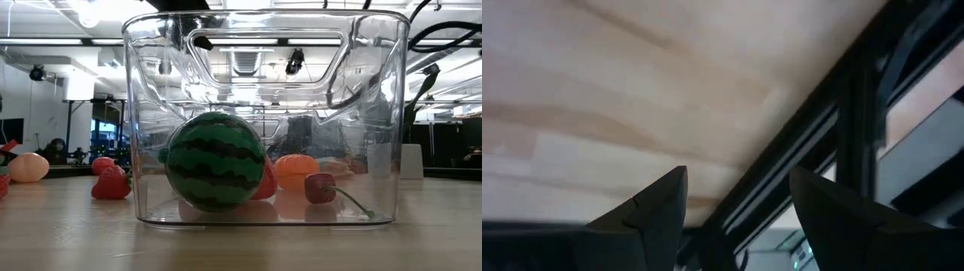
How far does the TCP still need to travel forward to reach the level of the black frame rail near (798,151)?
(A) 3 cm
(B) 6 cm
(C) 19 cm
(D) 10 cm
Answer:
D
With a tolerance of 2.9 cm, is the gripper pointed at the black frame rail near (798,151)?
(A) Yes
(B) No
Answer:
B
